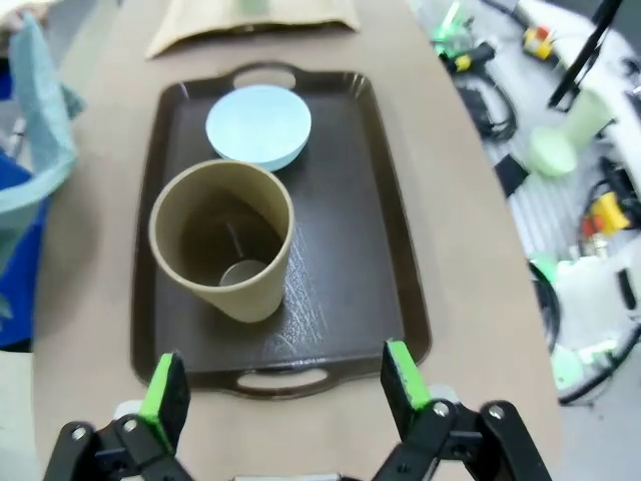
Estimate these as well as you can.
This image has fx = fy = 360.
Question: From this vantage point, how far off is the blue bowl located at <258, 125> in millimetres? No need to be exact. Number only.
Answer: 376

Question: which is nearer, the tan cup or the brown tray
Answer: tan cup

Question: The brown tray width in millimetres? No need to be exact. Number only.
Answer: 286

